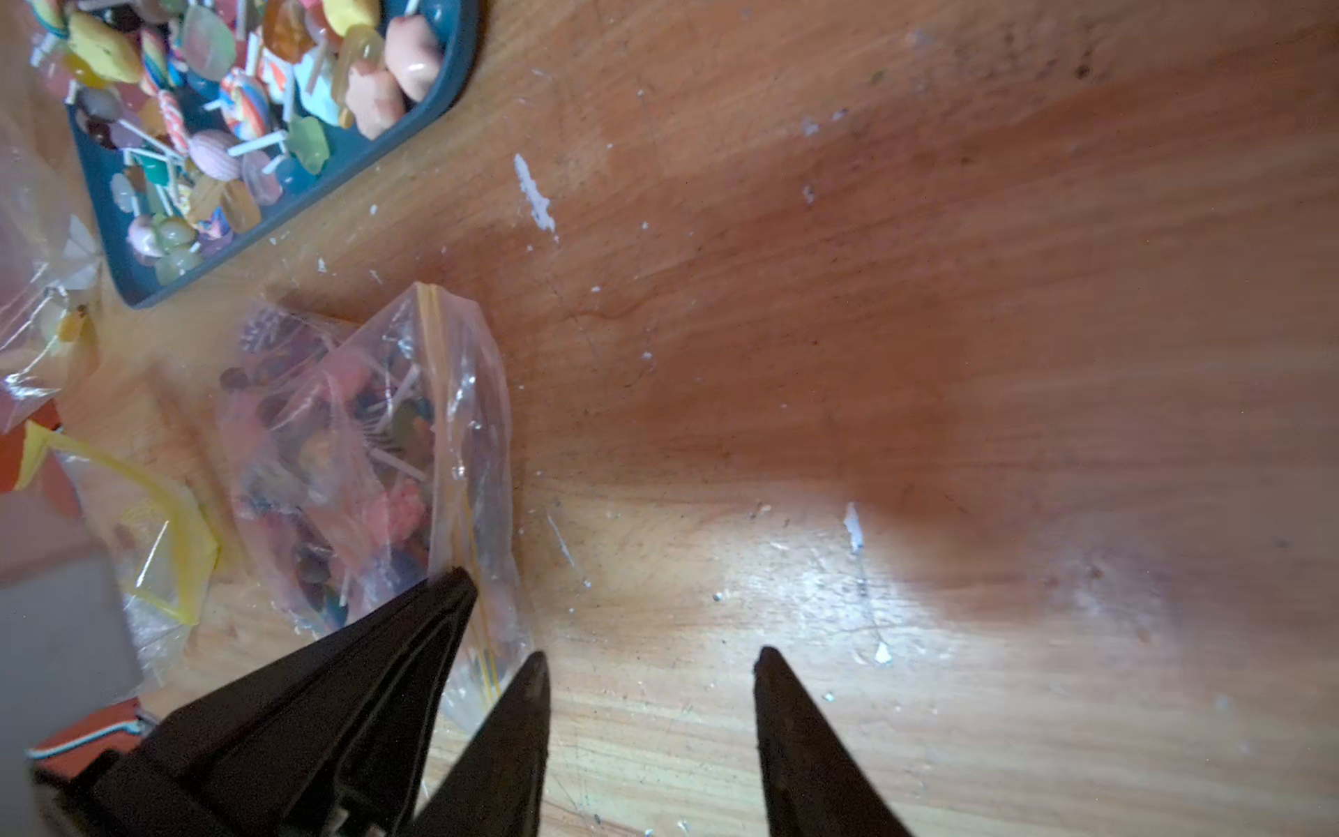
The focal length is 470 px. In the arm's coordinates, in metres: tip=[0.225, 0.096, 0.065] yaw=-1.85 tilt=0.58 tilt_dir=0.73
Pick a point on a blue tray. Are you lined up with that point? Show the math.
Blue tray: pixel (141, 283)
Going straight down, the gripper lands at: (746, 558)
Gap right in the image ≈ -0.435 m
Gap up in the image ≈ 0.090 m
Image right, in the arm's axes = (cos(yaw), sin(yaw)) = (cos(-1.85), sin(-1.85)) = (-0.276, -0.961)
Image up, in the arm's axes = (-sin(yaw), cos(yaw)) = (0.961, -0.276)
Move = gap right · image right + gap up · image up = -0.435 · (-0.276, -0.961) + 0.090 · (0.961, -0.276) = (0.207, 0.393) m
Target = tip + move = (0.225, 0.096) + (0.207, 0.393) = (0.432, 0.489) m
Distance to move = √(0.207² + 0.393²) = 0.444 m
Lined up (within 0.02 m)? 0.444 ≥ 0.02, so no
